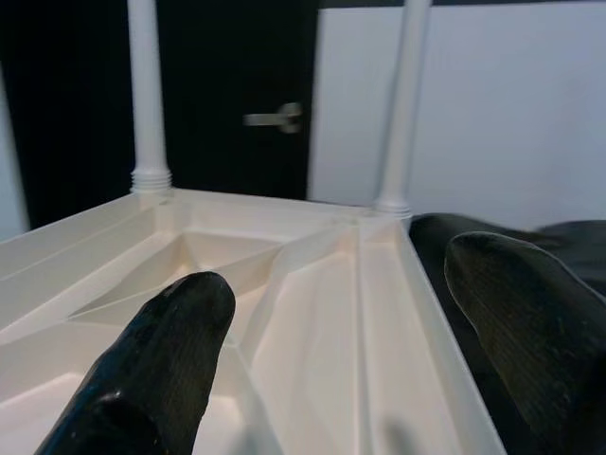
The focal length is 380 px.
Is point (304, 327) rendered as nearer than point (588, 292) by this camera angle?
No

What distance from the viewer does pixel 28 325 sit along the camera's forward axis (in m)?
0.25

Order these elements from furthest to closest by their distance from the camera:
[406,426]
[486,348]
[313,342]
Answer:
[313,342]
[406,426]
[486,348]

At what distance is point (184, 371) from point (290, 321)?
21.0 centimetres

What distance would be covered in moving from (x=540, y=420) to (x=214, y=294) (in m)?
0.07

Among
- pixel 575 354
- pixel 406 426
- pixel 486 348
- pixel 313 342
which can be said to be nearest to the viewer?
pixel 575 354

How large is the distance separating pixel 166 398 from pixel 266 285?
266mm

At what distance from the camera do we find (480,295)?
85 millimetres

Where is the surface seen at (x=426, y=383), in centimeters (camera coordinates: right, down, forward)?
(6.8, 8.9, 21.2)

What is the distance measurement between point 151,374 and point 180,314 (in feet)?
0.04

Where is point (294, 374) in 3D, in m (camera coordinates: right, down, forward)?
(-0.006, 0.086, 0.217)

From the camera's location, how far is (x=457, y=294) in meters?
0.10

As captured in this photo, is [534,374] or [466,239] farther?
[466,239]

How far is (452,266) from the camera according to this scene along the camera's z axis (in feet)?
0.32

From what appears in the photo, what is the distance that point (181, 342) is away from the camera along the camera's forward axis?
73 mm

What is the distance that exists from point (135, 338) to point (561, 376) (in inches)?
2.88

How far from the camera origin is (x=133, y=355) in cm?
6.6

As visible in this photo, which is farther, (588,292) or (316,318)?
(316,318)

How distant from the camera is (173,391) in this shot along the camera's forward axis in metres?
0.07

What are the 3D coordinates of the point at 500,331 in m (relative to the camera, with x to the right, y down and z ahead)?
(0.040, 0.022, 0.078)

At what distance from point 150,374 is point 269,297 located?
0.25 metres

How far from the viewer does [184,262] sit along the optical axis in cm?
40.3

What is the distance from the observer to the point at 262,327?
10.51 inches
